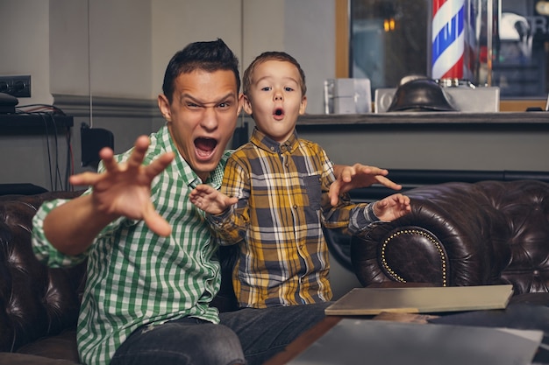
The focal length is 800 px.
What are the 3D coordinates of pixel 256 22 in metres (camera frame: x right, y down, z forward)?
(-0.08, -0.76, 3.77)

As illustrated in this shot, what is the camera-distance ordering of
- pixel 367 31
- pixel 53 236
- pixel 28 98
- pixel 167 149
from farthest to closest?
pixel 367 31 → pixel 28 98 → pixel 167 149 → pixel 53 236

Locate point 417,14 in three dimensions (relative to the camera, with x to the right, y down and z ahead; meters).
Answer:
(0.68, -0.80, 3.81)

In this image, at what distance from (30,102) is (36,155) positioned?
0.21m

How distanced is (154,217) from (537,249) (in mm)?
1755

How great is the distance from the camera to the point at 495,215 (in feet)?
8.57

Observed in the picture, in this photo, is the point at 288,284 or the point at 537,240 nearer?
the point at 288,284

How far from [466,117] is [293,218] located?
148 centimetres

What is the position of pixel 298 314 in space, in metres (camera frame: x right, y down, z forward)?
(0.05, 0.30, 1.79)

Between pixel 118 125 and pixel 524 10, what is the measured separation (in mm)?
2012

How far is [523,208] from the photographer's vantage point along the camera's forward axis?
2.65 metres

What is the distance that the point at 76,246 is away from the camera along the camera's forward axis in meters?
1.37

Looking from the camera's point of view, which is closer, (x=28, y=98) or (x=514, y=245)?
(x=514, y=245)

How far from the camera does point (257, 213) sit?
1.96 m

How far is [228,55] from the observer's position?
1.82 m

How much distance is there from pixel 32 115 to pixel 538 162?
6.61 feet

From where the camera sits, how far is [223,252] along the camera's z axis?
6.91 feet

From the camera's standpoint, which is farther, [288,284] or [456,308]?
[288,284]

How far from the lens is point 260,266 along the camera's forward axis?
1.95m

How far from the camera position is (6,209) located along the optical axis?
2066 millimetres

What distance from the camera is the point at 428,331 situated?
1.37 m

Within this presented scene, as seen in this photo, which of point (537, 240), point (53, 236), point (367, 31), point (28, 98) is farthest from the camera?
point (367, 31)

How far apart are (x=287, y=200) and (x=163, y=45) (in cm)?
212
